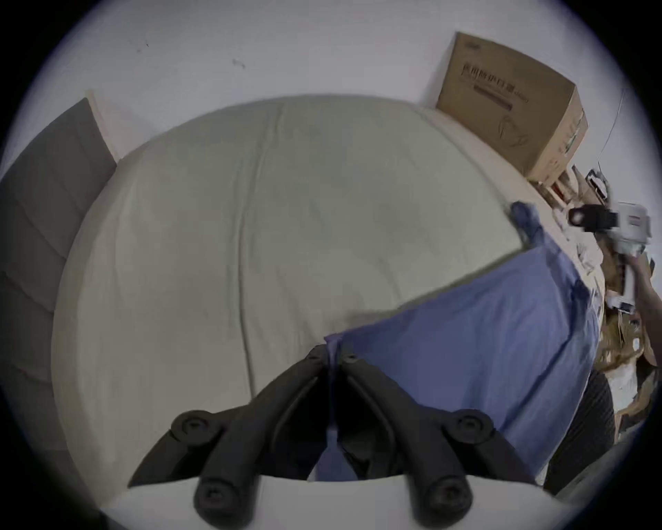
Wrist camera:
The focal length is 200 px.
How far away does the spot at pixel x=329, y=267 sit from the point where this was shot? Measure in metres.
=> Approximately 0.188 metres.
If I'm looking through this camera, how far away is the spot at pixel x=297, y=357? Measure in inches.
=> Roughly 5.7 inches.
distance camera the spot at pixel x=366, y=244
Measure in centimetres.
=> 20.4 centimetres or so.
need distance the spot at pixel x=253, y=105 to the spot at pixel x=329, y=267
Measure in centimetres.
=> Roughly 62.2 centimetres.
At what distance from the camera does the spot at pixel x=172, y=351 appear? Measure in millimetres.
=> I'd estimate 132 millimetres.
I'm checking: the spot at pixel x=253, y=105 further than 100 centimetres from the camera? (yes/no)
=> No.
